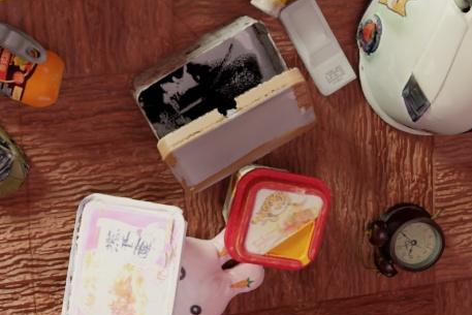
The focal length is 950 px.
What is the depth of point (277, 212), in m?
1.088
